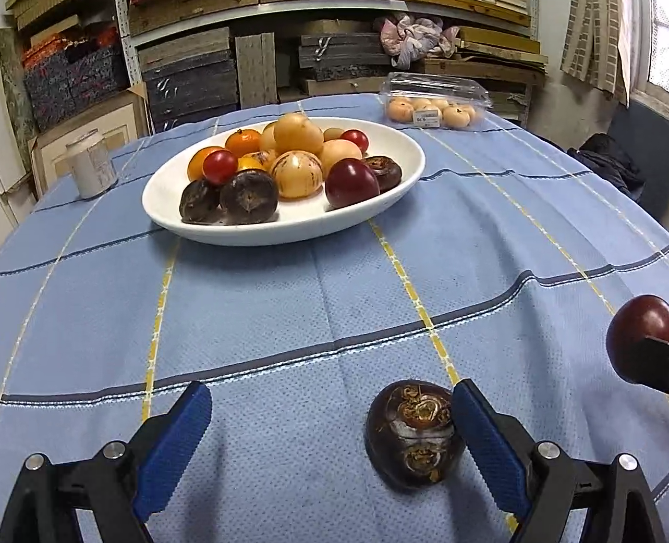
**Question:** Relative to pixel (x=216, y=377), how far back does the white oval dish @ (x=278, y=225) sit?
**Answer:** 3.0 centimeters behind.

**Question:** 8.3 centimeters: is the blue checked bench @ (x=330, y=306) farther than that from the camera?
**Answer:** yep

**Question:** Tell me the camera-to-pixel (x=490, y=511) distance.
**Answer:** 9.4 centimeters.

